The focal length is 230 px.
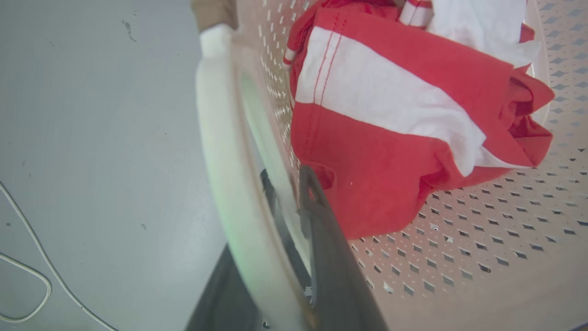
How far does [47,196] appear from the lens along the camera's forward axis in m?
0.452

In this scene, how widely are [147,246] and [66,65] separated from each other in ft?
1.293

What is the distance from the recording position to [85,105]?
43.1 cm

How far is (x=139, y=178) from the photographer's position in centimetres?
46.6

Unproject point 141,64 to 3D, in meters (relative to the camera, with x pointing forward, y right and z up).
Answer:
(0.424, -0.294, 0.183)

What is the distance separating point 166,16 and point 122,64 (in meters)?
0.124

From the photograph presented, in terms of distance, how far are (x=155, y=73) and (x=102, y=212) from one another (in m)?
0.306

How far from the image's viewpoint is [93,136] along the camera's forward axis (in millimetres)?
444

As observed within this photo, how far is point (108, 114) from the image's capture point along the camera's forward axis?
0.439m

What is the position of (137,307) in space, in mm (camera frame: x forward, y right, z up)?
(447, -324, -308)

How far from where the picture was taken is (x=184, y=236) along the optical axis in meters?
0.495

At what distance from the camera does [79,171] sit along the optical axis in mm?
455

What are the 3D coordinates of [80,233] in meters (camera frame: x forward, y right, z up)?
(0.447, -0.444, -0.155)

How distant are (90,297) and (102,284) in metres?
0.043

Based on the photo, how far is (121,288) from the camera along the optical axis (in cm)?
44.8

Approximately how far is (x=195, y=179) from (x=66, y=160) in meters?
0.268

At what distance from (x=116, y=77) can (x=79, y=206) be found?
0.279 metres

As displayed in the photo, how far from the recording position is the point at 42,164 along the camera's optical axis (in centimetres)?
44.6
